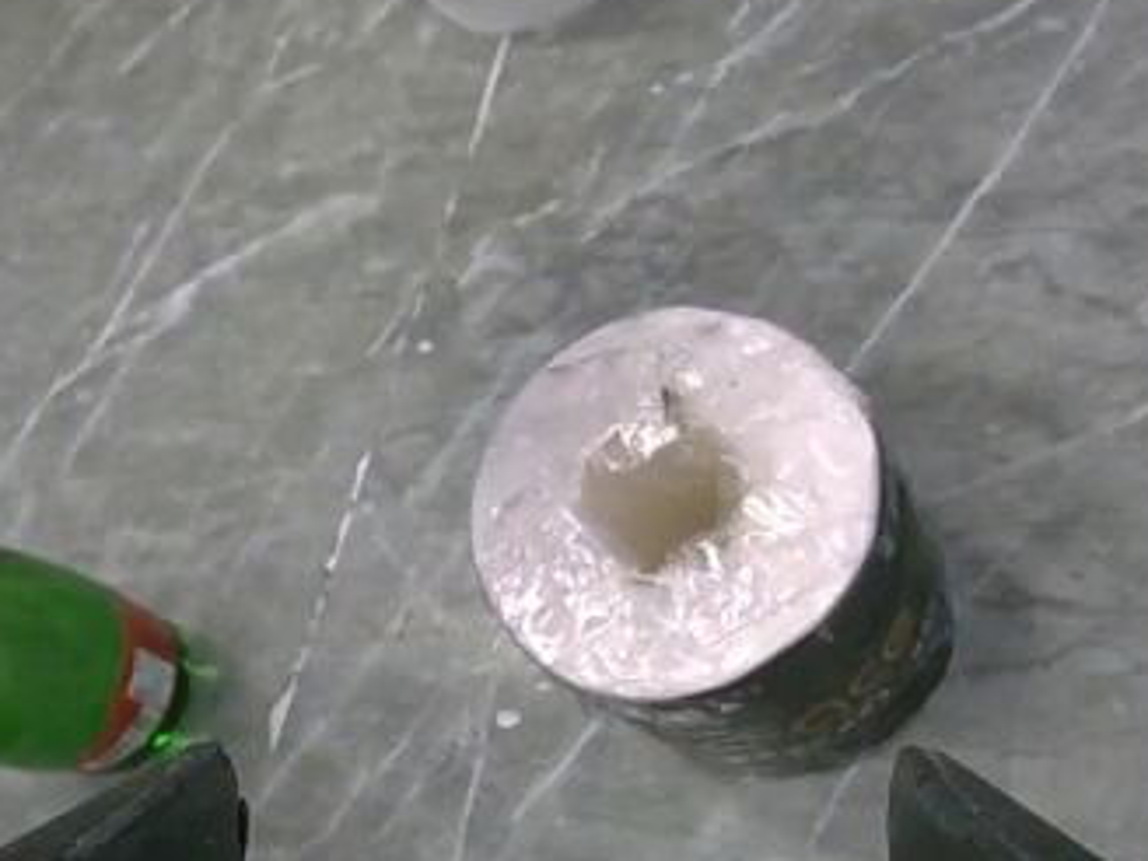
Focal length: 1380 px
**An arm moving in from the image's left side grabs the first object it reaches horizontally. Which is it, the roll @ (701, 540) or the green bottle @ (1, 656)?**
The green bottle.

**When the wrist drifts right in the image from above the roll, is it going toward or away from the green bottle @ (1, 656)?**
Away from.

